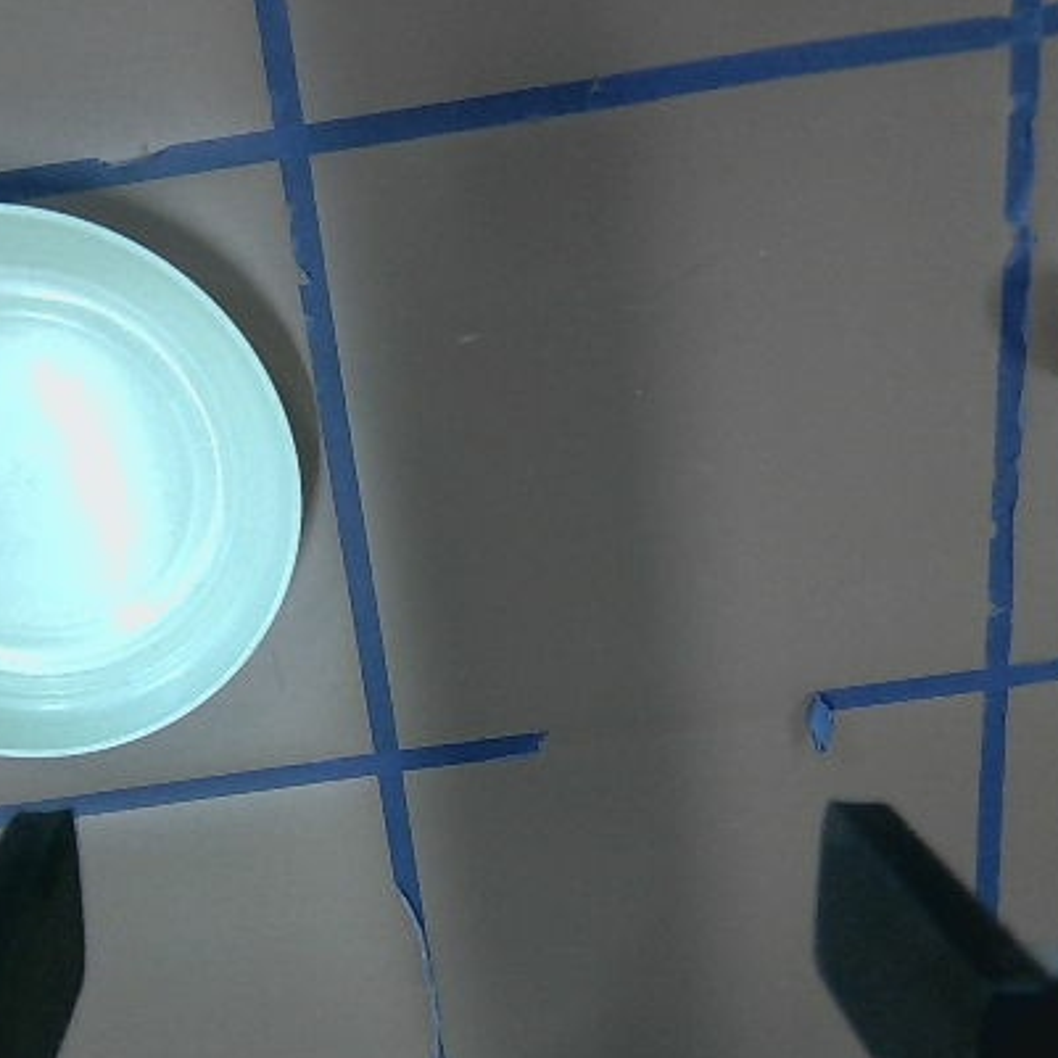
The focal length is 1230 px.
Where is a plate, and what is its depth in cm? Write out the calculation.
Position in the image: (11, 492)
Opposite edges: (7, 207), (7, 753)
Size in the image = 753 − 207 = 546 px
Real size ≈ 19.6 cm
Depth = focal length × real size ÷ size in the image = 1230 × 19.6 ÷ 546 = 44.2 cm
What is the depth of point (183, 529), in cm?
44.2
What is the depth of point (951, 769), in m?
0.492
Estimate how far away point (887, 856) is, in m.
0.128
